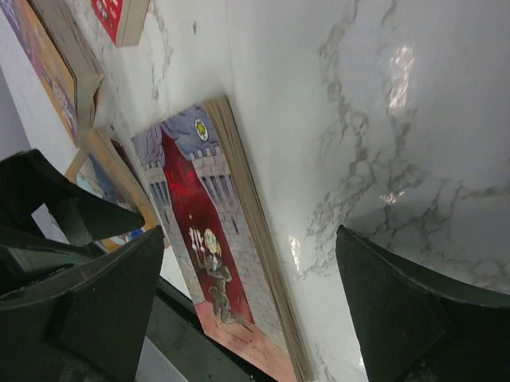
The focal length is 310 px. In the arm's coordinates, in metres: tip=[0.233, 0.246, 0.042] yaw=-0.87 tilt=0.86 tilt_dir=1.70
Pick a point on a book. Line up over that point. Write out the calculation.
Book: at (190, 154)
Going straight down, the gripper lands at: (291, 211)
Offset right in the picture ~ -0.073 m
Offset up in the picture ~ 0.019 m
Picture right, in the arm's axes = (cos(yaw), sin(yaw)) = (cos(-0.87), sin(-0.87)) = (0.645, -0.764)
Picture up, in the arm's axes = (-sin(yaw), cos(yaw)) = (0.764, 0.645)
Move = offset right * picture right + offset up * picture up = -0.073 * (0.645, -0.764) + 0.019 * (0.764, 0.645) = (-0.033, 0.068) m
New position = tip + move = (0.233, 0.246) + (-0.033, 0.068) = (0.200, 0.314) m
Distance to move = sqrt((-0.033)**2 + 0.068**2) = 0.076 m
Lined up already (within 0.02 m)? 0.076 >= 0.02, so no
